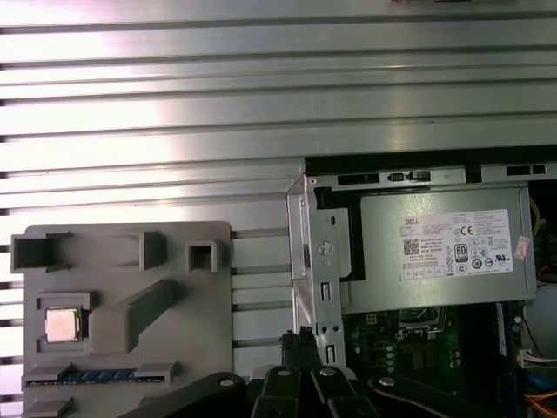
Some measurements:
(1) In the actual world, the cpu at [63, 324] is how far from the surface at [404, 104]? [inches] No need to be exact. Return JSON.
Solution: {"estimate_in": 17}
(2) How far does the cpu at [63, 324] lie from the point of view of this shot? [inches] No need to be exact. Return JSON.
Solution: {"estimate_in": 14}
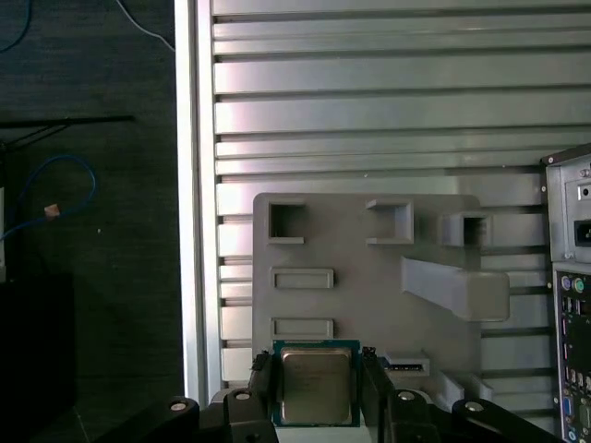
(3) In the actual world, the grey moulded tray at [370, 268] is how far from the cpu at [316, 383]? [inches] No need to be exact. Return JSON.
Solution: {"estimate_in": 8}
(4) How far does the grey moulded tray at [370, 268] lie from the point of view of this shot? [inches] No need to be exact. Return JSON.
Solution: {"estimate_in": 14}
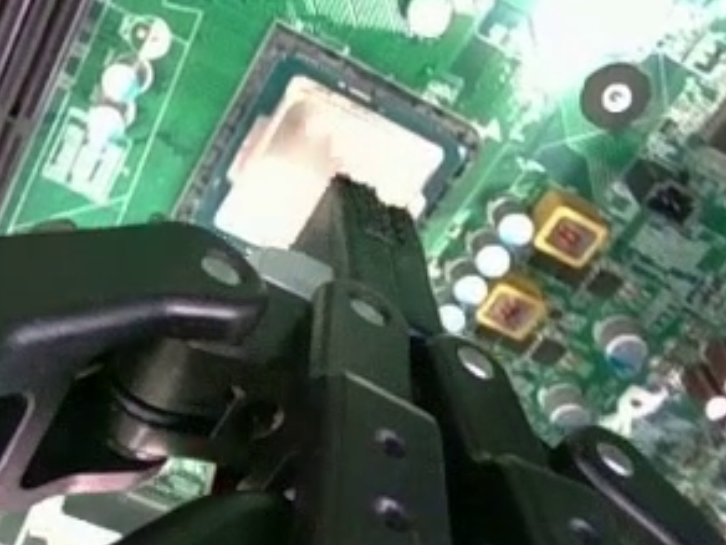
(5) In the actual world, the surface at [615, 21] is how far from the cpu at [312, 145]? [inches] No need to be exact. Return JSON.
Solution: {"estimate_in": 2}
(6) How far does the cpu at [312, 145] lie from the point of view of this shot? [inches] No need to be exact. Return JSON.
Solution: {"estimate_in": 7}
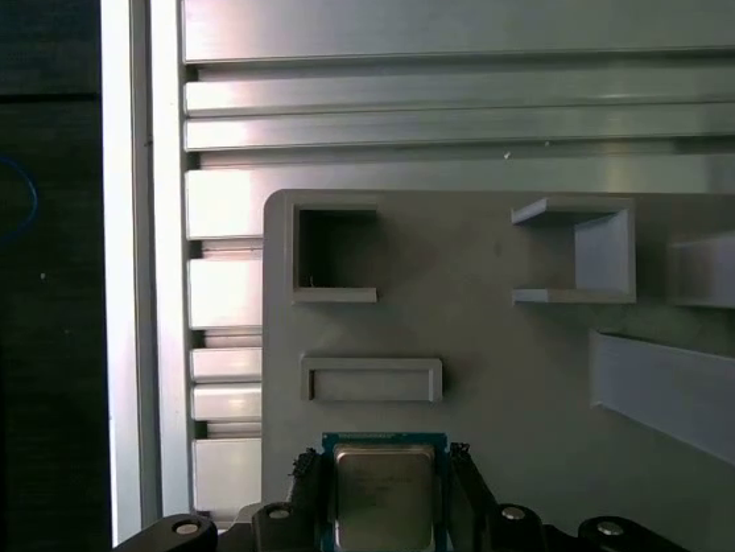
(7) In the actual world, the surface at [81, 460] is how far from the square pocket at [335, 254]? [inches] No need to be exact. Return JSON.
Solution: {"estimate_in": 43}
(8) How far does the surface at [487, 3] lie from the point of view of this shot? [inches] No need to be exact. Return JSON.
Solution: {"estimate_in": 9}
